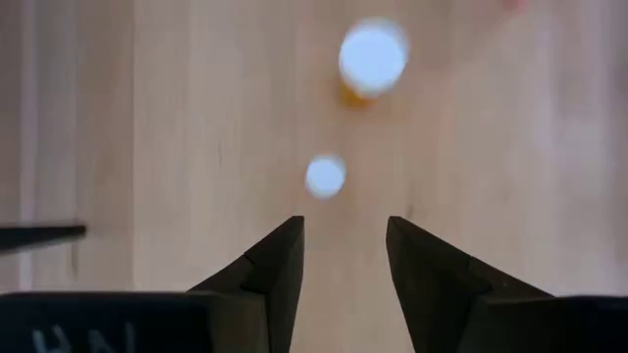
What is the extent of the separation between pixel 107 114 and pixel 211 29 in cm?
11.5

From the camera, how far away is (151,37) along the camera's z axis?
274 mm

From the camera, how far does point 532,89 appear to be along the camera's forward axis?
0.287 meters

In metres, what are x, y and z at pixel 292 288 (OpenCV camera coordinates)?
(-0.007, 0.031, 0.089)

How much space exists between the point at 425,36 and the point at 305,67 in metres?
0.112

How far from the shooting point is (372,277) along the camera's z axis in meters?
0.274

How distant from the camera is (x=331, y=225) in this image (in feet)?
0.902

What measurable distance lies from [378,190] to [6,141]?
318 mm

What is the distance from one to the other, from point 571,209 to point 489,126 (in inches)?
4.20

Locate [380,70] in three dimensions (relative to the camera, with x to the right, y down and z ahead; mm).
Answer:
(43, -74, 214)

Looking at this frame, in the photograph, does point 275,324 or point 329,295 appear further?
point 329,295

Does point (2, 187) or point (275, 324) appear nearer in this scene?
point (275, 324)

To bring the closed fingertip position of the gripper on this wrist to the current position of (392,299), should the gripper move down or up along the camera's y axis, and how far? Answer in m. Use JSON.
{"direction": "down", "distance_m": 0.085}

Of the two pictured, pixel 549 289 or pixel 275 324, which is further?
pixel 549 289

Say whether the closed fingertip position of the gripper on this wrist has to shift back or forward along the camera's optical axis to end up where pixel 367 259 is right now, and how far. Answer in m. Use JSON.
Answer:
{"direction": "forward", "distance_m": 0.165}

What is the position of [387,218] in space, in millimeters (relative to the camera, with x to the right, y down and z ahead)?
(61, 33, 277)

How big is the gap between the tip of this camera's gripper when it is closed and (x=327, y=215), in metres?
0.166

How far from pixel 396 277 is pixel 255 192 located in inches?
7.68

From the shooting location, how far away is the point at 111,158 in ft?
0.882

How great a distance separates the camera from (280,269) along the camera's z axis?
0.071 meters

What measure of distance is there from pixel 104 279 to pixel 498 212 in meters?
0.346

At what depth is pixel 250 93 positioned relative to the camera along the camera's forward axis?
27.6 cm

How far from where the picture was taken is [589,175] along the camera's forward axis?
286 millimetres

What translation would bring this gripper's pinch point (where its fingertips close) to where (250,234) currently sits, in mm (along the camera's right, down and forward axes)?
(-67, 28, 162)

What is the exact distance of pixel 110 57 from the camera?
27.2 centimetres
